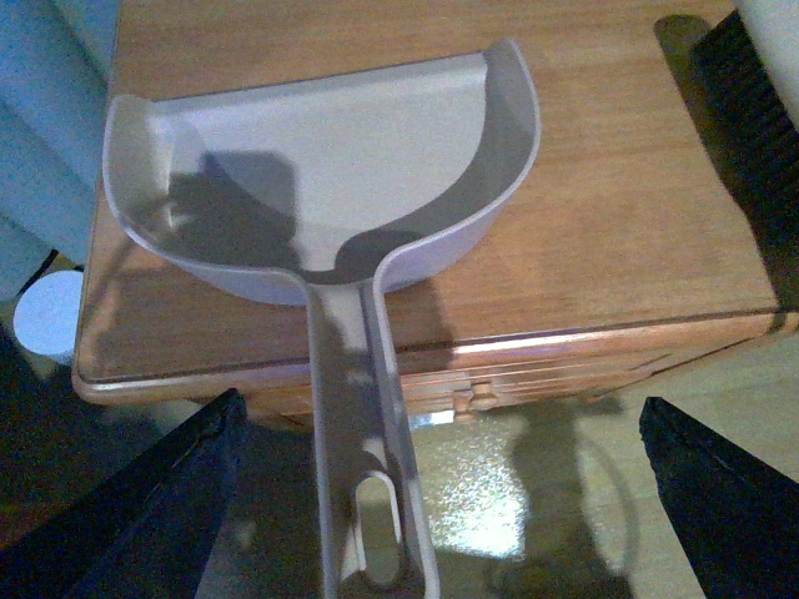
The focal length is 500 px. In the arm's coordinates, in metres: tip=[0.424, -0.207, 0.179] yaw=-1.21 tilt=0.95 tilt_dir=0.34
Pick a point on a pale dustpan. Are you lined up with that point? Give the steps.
Pale dustpan: pixel (322, 194)
Spot straight below the gripper: (419, 452)
Offset right in the picture: about -0.050 m
Offset up in the picture: about 0.158 m
Picture right, in the arm's axes = (cos(yaw), sin(yaw)) = (cos(-1.21), sin(-1.21)) = (0.353, -0.936)
Picture up, in the arm's axes = (-sin(yaw), cos(yaw)) = (0.936, 0.353)
Move = offset right * picture right + offset up * picture up = -0.050 * (0.353, -0.936) + 0.158 * (0.936, 0.353) = (0.130, 0.103) m
New position = tip + move = (0.424, -0.207) + (0.130, 0.103) = (0.554, -0.104) m
Distance to move = sqrt(0.130^2 + 0.103^2) = 0.166 m
Lined up (within 0.02 m)? 0.166 >= 0.02, so no
